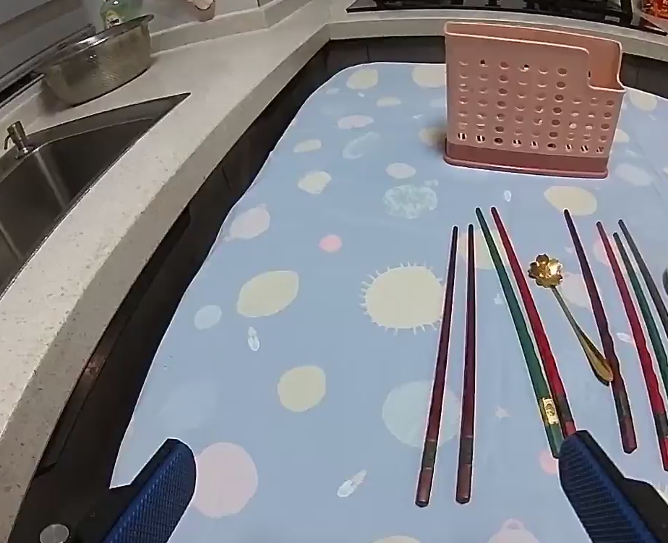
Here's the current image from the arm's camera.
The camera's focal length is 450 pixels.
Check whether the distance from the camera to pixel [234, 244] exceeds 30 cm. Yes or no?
yes

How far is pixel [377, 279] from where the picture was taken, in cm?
Looks like 34.6 cm.

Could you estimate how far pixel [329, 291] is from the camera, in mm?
It's 344 mm away.

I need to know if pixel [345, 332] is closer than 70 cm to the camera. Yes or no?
yes

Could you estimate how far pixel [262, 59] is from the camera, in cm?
I'd say 67.0 cm.

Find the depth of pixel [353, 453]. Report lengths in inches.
It's roughly 9.7 in from the lens.

